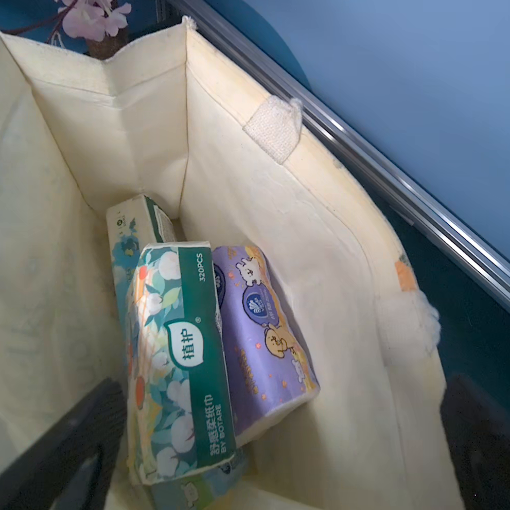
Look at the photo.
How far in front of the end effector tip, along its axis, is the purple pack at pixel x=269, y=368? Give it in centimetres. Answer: 11.3
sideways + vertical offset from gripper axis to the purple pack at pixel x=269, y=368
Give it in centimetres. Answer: left 0.8 and down 11.5
